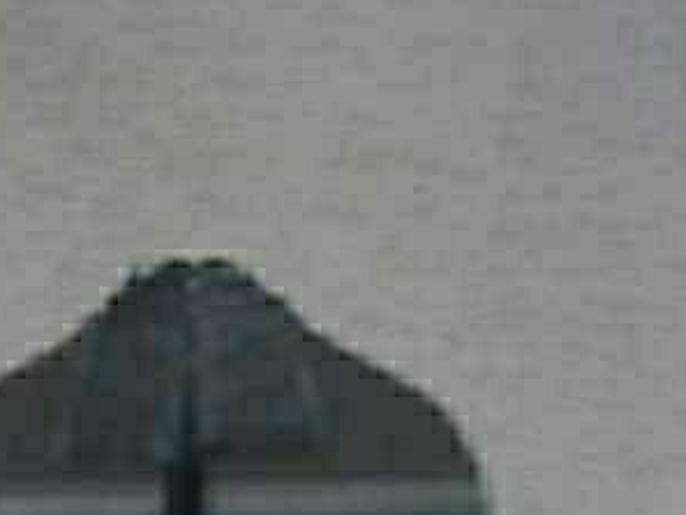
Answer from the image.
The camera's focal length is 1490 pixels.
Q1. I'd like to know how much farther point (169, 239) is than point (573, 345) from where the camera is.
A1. I'd say 0.37 meters.

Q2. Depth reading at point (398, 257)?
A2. Somewhere near 2.66 meters.

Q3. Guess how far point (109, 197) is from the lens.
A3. Maybe 2.98 meters.

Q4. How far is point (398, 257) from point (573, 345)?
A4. That's roughly 0.42 meters.

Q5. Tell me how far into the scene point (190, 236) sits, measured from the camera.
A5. I'd estimate 2.70 meters.

